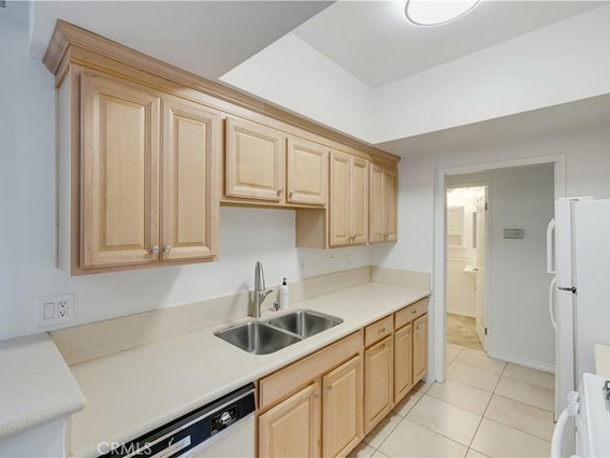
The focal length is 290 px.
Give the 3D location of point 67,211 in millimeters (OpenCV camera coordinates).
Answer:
(-898, -67, 1074)

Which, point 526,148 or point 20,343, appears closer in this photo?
point 20,343

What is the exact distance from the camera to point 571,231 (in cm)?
181

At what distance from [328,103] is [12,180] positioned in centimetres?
178

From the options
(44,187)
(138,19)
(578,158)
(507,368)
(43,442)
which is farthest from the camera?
(507,368)

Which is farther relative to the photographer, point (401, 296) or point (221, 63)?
point (401, 296)

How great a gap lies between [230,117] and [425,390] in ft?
9.26

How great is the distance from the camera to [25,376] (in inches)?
33.8

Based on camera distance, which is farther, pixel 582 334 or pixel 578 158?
pixel 578 158

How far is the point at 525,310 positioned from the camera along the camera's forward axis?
329 cm

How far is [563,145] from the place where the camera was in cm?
228

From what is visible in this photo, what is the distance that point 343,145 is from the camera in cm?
232

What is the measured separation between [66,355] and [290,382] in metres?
1.00

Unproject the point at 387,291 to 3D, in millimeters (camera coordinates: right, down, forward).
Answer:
(759, 584, 2740)

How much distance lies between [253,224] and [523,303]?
3164mm

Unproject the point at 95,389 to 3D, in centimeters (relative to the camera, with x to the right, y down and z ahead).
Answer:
(-79, 60, 107)

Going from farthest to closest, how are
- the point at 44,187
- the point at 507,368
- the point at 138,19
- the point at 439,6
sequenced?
the point at 507,368, the point at 439,6, the point at 44,187, the point at 138,19

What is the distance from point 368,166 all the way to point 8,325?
2.46m

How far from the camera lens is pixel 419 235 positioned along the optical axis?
2927 millimetres

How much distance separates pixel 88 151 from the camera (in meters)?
1.05

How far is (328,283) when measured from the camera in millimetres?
2625

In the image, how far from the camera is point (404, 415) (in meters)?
2.37

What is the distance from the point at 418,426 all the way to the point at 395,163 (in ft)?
7.52
